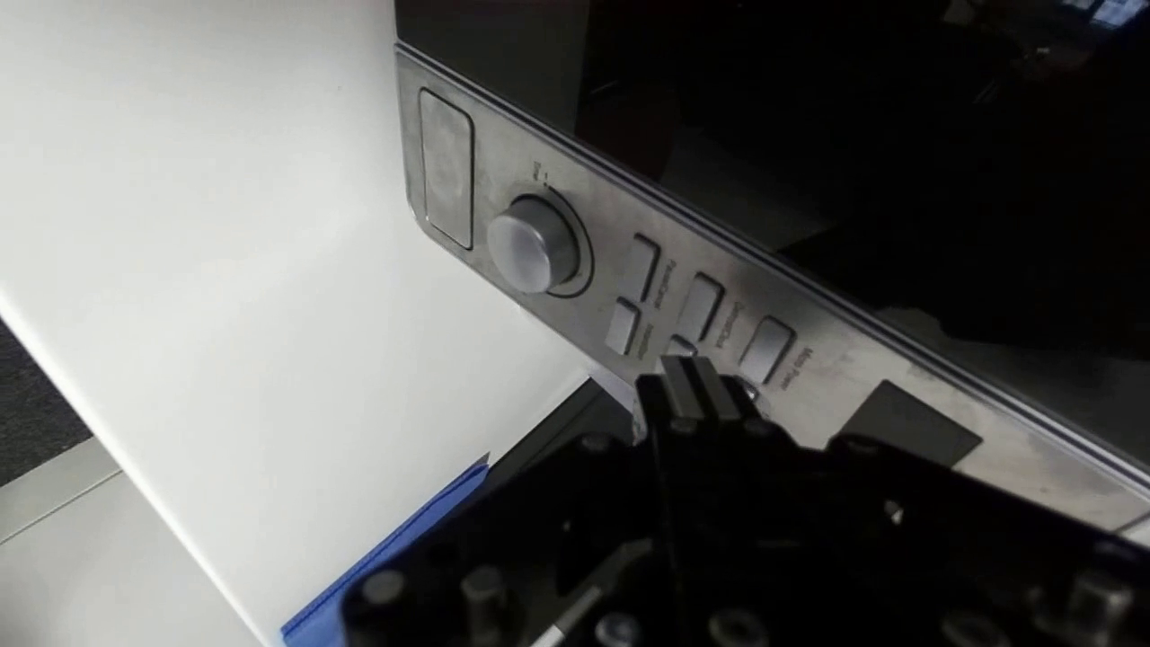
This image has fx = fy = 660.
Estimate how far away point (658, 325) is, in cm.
21.0
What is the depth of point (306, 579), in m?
0.437
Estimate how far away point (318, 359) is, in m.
0.315
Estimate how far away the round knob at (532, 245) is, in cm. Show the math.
Physical size ≈ 3.0 cm
Opposite edges: (504, 211), (562, 282)
Size in the image = √((562 − 504)² + (282 − 211)²) = 92 px
Distance = focal length × physical size / size in the image = 660 × 3.0 / 92 = 21.5 cm
